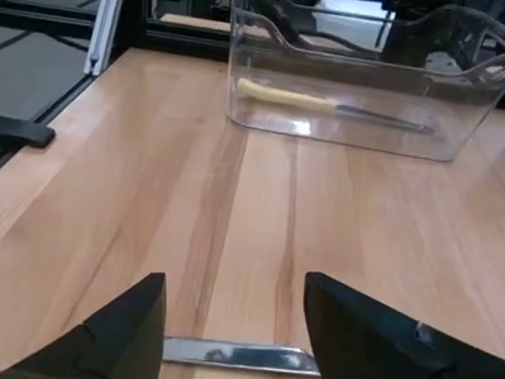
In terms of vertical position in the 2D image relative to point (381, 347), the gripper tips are further up.
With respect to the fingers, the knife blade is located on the right.
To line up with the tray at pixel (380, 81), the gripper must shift right.
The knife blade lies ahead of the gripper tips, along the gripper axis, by 3 inches.
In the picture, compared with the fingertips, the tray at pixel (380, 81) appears higher.
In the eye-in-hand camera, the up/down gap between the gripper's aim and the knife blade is 3 inches down.
